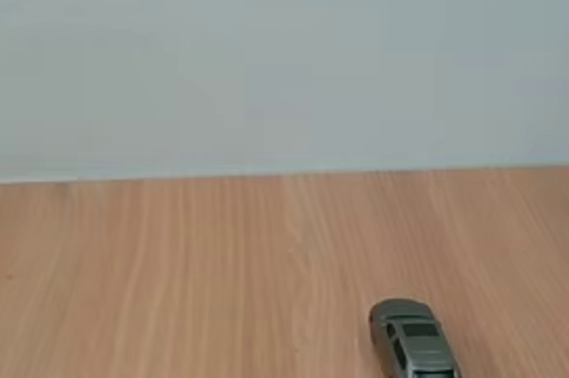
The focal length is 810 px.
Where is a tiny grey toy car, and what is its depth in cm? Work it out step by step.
Pixel: (419, 364)
Endpoints: (384, 369), (449, 347)
Size in pixels = sqrt((449 - 384)^2 + (369 - 347)^2) = 69 px
Actual size ≈ 2.7 cm
Depth = focal length * actual size / size in pixels = 810 * 2.7 / 69 = 31.7 cm
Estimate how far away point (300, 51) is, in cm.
44.8
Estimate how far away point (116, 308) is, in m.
0.38
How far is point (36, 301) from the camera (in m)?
0.39
